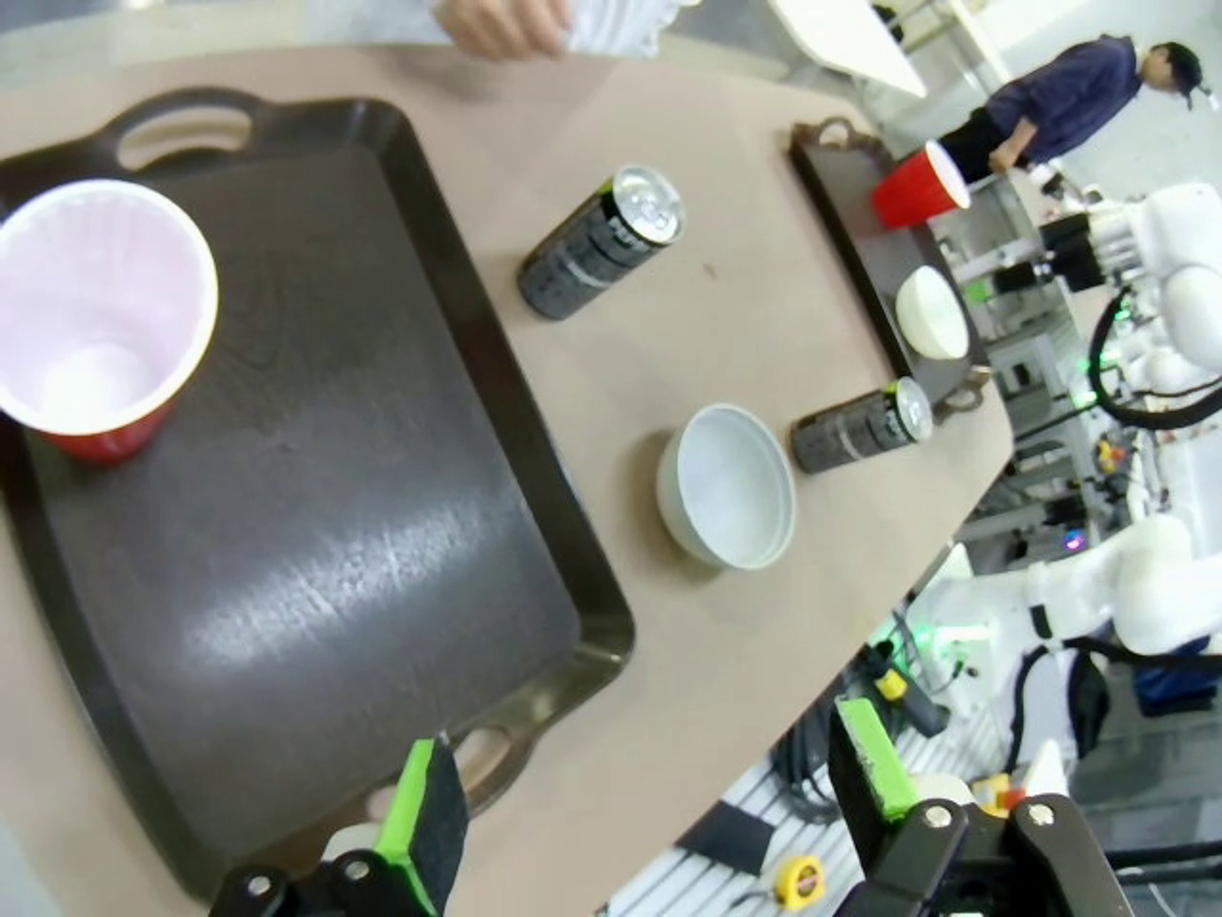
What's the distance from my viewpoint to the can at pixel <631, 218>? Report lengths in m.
Roughly 0.357 meters from the viewpoint.
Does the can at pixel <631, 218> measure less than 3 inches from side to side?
Yes
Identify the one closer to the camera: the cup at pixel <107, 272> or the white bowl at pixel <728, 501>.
The cup sits closer.
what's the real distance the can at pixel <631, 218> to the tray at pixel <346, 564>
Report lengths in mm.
roughly 234 millimeters
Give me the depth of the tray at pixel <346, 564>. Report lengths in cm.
The tray at pixel <346, 564> sits about 32.7 centimeters away.
